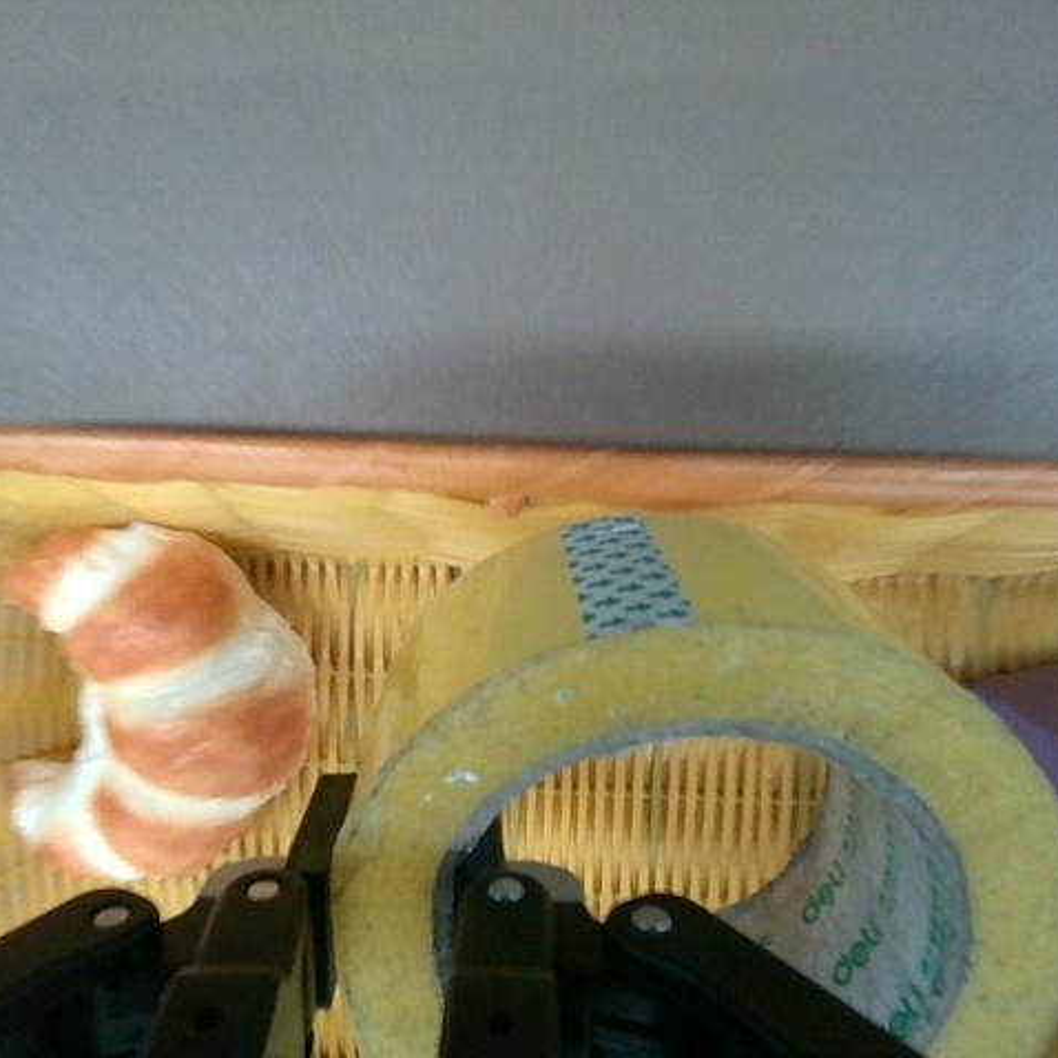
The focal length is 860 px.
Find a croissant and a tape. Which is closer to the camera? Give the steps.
Croissant: pixel (198, 680), depth: about 20.7 cm
Tape: pixel (612, 636), depth: about 11.0 cm
Depths: 11.0 < 20.7
Answer: tape
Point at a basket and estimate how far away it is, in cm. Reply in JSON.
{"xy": [1005, 565], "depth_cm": 22.6}
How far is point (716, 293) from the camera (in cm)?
23.5
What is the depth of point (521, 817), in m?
0.262
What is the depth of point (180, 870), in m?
0.227
